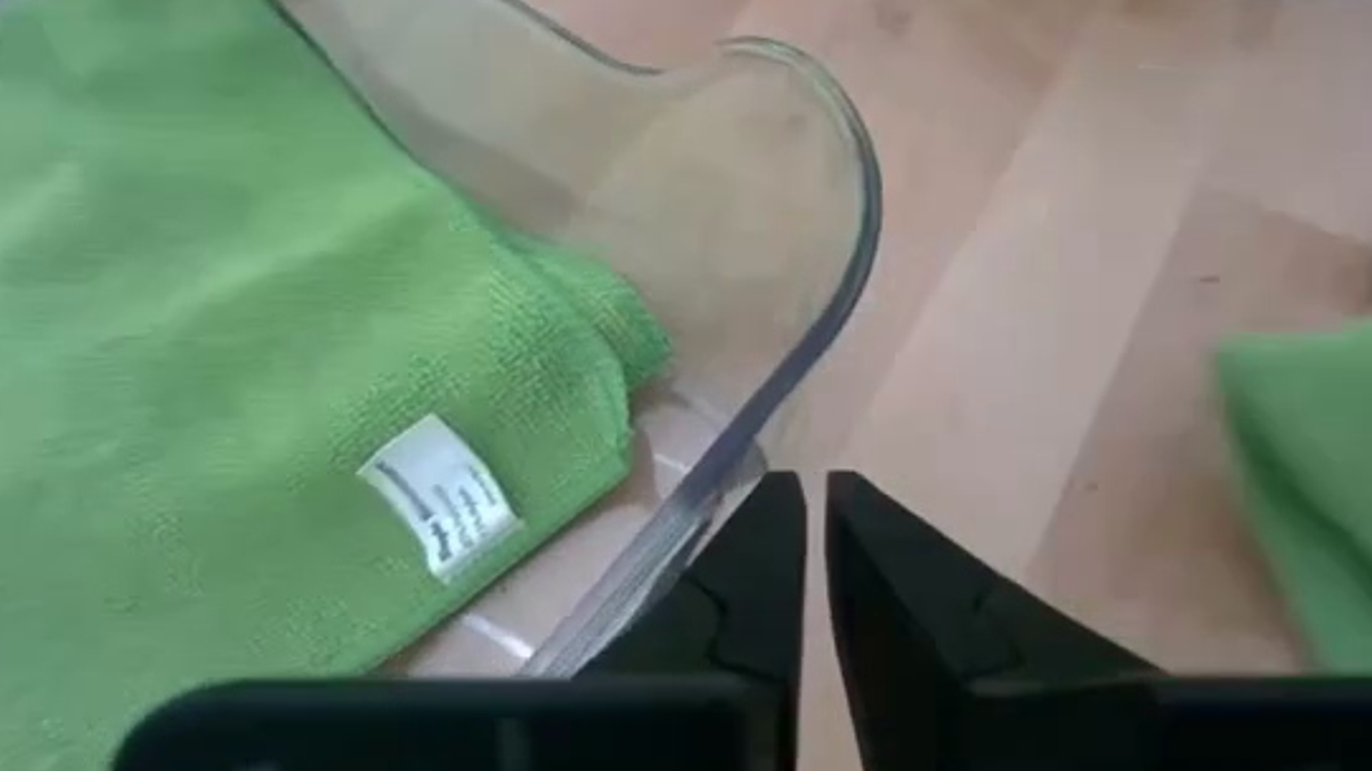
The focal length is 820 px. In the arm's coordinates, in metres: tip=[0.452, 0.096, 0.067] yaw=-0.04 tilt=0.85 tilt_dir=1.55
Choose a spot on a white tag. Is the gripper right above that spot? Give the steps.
White tag: at (424, 467)
Where the gripper would land: (800, 624)
Error right in the image ≈ -0.076 m
Error up in the image ≈ 0.028 m
Image right, in the arm's axes = (cos(yaw), sin(yaw)) = (cos(-0.04), sin(-0.04)) = (0.999, -0.040)
Image up, in the arm's axes = (-sin(yaw), cos(yaw)) = (0.040, 0.999)
Move = error right · image right + error up · image up = -0.076 · (0.999, -0.040) + 0.028 · (0.040, 0.999) = (-0.075, 0.031) m
New position = tip + move = (0.452, 0.096) + (-0.075, 0.031) = (0.377, 0.127) m
Length of the move = √((-0.075)² + 0.031²) = 0.081 m
Lined up (within 0.02 m)? 0.081 ≥ 0.02, so no
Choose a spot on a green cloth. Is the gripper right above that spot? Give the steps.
Green cloth: at (221, 295)
Where the gripper would land: (800, 624)
Error right in the image ≈ -0.126 m
Error up in the image ≈ 0.065 m
Image right, in the arm's axes = (cos(yaw), sin(yaw)) = (cos(-0.04), sin(-0.04)) = (0.999, -0.040)
Image up, in the arm's axes = (-sin(yaw), cos(yaw)) = (0.040, 0.999)
Move = error right · image right + error up · image up = -0.126 · (0.999, -0.040) + 0.065 · (0.040, 0.999) = (-0.123, 0.070) m
New position = tip + move = (0.452, 0.096) + (-0.123, 0.070) = (0.329, 0.166) m
Length of the move = √((-0.123)² + 0.070²) = 0.142 m
Lined up (within 0.02 m)? 0.142 ≥ 0.02, so no
